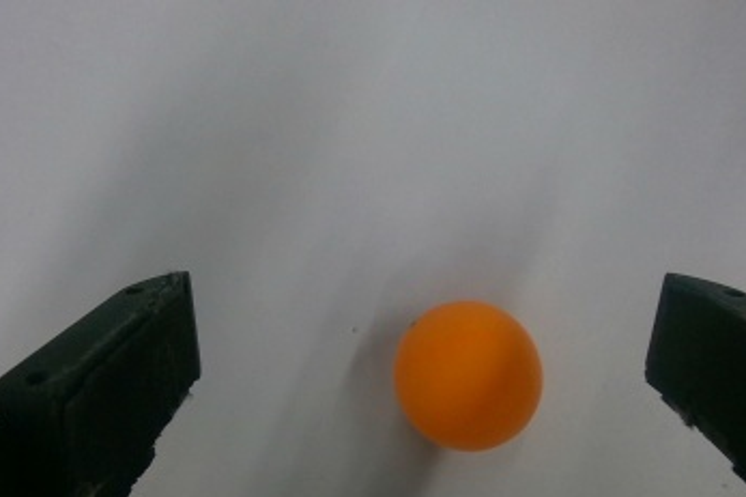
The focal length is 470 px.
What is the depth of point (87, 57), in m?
0.174
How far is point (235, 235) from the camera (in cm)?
16.3
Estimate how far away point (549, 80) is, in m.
0.168
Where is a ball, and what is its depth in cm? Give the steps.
Position in the image: (467, 375)
Edges: (468, 302), (468, 450)
Size in the image = 450 - 302 = 148 px
Physical size ≈ 3.9 cm
Depth = focal length × physical size / size in the image = 470 × 3.9 / 148 = 12.4 cm
